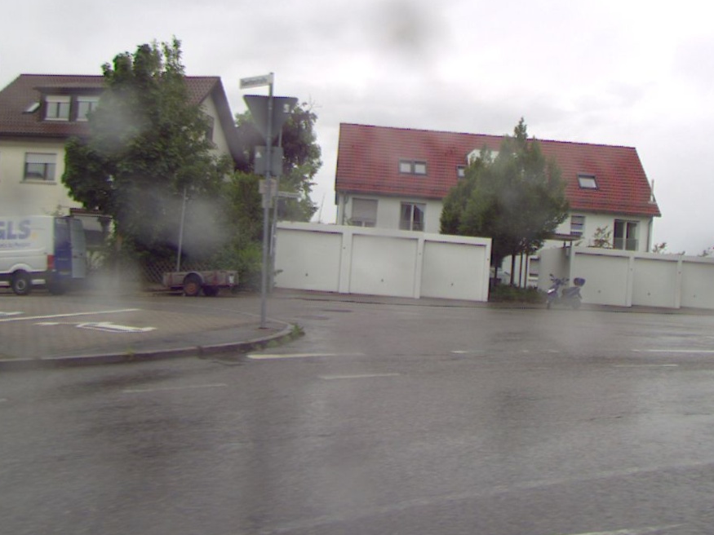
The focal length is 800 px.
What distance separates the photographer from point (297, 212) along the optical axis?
33.3 m

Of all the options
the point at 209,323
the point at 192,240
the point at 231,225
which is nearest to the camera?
the point at 209,323

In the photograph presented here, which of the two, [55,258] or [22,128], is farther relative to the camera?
[22,128]

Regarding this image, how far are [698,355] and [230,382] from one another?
6.49 meters

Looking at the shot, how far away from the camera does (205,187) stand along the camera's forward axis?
1215 inches

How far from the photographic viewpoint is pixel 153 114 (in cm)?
2590

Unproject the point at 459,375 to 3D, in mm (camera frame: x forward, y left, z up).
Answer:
(8600, -1097, -1103)

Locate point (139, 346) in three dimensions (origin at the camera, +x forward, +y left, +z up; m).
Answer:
(9.12, 2.47, -0.85)

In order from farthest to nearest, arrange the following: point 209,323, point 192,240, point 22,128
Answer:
1. point 22,128
2. point 192,240
3. point 209,323

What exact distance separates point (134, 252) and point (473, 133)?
31396 mm

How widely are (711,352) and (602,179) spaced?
42.7m

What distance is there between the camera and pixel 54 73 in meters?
42.6

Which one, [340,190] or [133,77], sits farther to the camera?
[340,190]

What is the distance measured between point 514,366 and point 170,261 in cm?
2115

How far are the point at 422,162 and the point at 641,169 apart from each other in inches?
582

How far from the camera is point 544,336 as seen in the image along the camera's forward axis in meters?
12.8

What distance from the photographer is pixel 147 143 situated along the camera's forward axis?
25.5 meters

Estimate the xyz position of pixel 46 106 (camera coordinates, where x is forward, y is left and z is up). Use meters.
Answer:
(39.69, 15.41, 7.71)

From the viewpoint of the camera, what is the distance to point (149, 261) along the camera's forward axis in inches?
1135

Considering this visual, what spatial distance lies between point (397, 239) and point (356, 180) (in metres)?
18.4

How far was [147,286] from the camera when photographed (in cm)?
2570

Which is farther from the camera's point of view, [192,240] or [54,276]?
[192,240]

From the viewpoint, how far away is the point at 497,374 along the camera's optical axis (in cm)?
859
